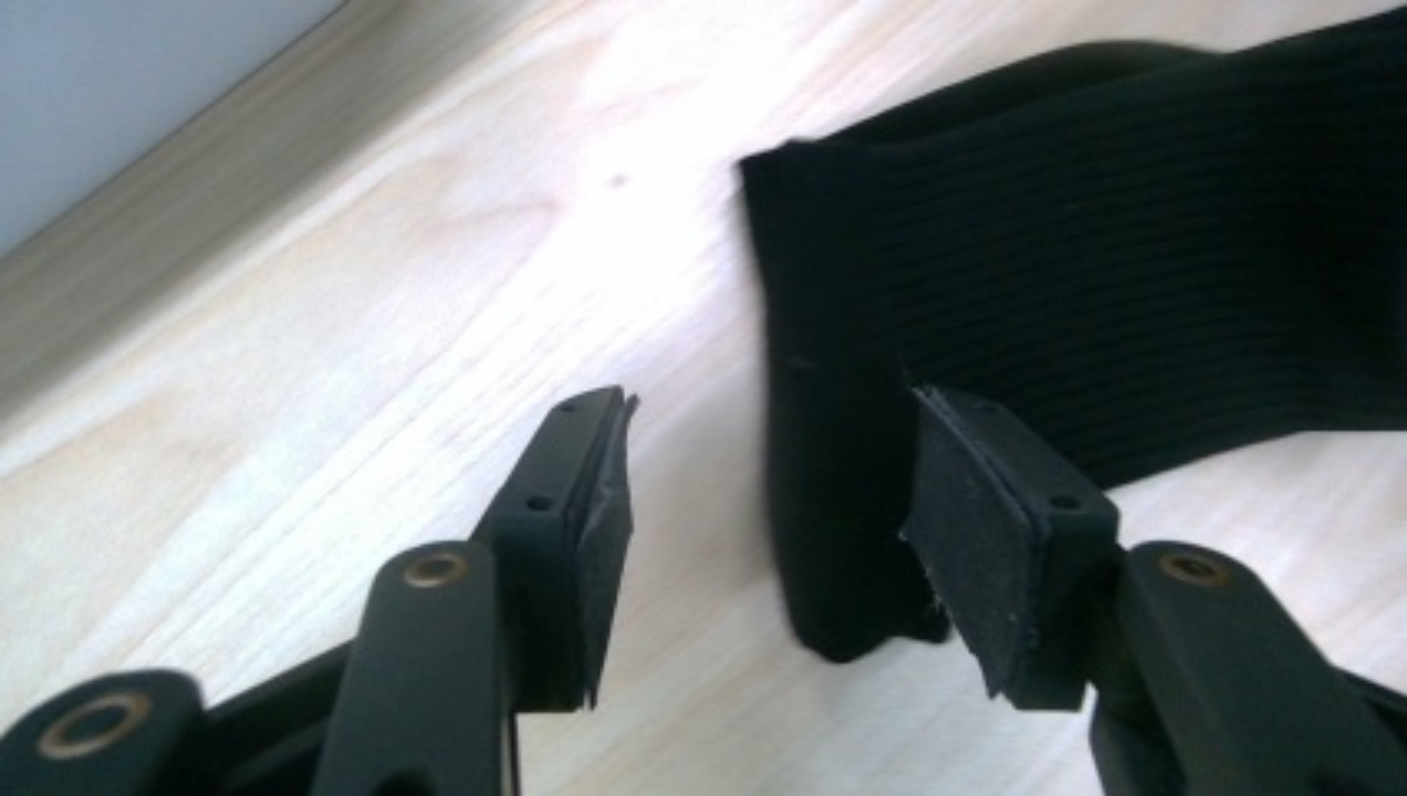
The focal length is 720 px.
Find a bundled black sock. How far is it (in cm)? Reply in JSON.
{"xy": [1093, 240], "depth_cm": 12.5}
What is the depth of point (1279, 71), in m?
0.119
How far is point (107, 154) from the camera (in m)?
0.133
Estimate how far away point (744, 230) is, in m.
0.151
